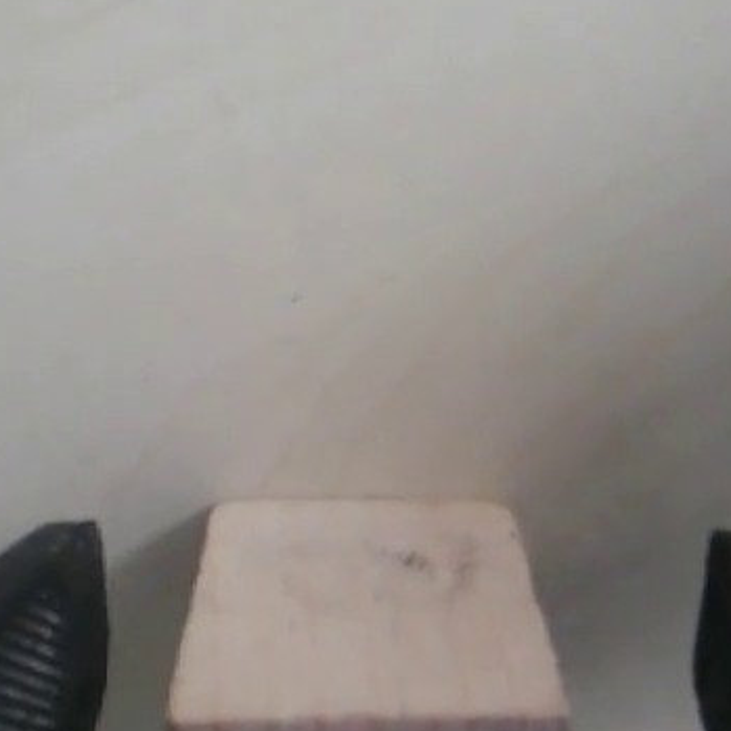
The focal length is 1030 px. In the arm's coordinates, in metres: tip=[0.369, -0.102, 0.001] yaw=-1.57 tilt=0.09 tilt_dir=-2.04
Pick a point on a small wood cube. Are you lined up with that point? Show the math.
Small wood cube: at (369, 711)
Going straight down, the gripper lands at: (418, 603)
Gap right in the picture ≈ -0.007 m
Gap up in the picture ≈ 0.003 m
Picture right, in the arm's axes = (cos(yaw), sin(yaw)) = (cos(-1.57), sin(-1.57)) = (0.001, -1.000)
Picture up, in the arm's axes = (-sin(yaw), cos(yaw)) = (1.000, 0.001)
Move = gap right * picture right + gap up * picture up = -0.007 * (0.001, -1.000) + 0.003 * (1.000, 0.001) = (0.003, 0.007) m
Goal = tip + move = (0.369, -0.102) + (0.003, 0.007) = (0.372, -0.095) m
Distance to move = sqrt(0.003^2 + 0.007^2) = 0.008 m
Lined up (within 0.02 m)? 0.008 < 0.02, so yes
